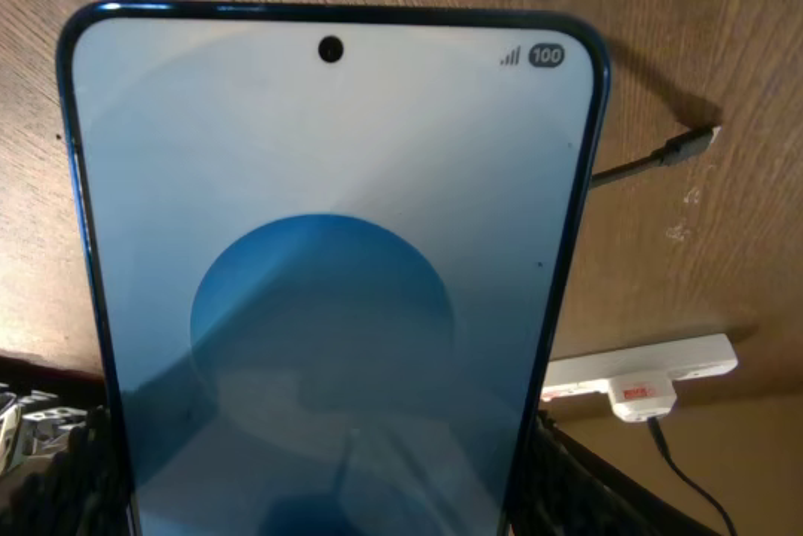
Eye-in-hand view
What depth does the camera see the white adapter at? The estimated depth of the white adapter from the camera is 43.7 cm.
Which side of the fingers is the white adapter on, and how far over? Measured sideways from the fingers, the position of the white adapter is 27.5 cm right.
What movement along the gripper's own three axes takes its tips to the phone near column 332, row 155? To bring the fingertips to the phone, the gripper must move 0.1 cm right, 5.6 cm up and 0.2 cm back.
